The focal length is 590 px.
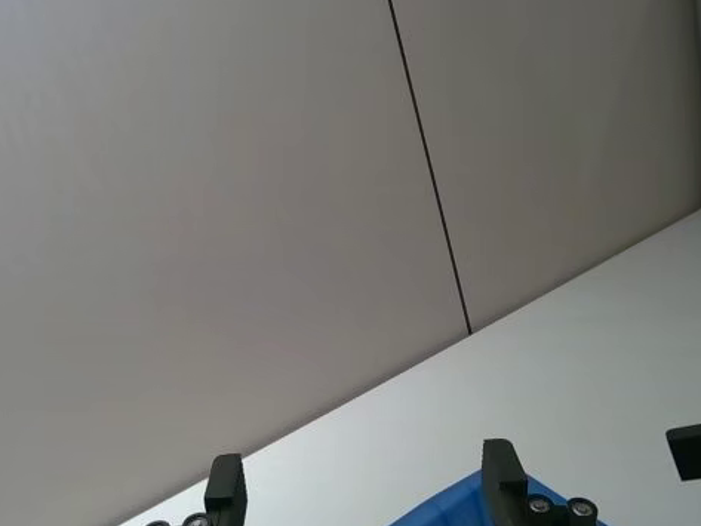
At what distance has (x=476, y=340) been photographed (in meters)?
0.633

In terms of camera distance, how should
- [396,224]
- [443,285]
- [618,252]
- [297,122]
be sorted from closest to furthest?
[297,122] < [396,224] < [443,285] < [618,252]

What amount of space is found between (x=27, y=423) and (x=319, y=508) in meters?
0.237

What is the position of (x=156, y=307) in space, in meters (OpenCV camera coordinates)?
(-0.163, 0.038, 0.486)

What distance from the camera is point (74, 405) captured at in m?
0.461

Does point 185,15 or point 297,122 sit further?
point 297,122

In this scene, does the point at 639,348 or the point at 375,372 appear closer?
the point at 639,348

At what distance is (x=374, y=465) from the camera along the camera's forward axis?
47.6 cm

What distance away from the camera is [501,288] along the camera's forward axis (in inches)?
26.53

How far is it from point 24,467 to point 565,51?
671 millimetres

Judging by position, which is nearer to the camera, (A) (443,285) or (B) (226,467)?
(B) (226,467)

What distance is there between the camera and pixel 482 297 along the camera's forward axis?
26.06 inches

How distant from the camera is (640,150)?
740 millimetres

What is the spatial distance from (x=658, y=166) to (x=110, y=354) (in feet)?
2.258

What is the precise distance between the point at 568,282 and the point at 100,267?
52.9cm

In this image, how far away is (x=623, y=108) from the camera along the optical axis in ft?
2.343

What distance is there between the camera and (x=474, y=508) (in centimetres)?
32.4

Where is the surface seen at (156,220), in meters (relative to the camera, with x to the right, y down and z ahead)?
(-0.161, -0.035, 0.478)

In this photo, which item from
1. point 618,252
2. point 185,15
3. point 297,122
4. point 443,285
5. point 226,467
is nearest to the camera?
point 226,467

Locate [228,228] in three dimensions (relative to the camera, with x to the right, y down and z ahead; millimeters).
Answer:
(-106, -30, 509)

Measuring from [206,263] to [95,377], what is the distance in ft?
0.426

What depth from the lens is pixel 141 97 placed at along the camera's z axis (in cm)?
46.0

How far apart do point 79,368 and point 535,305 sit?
482mm
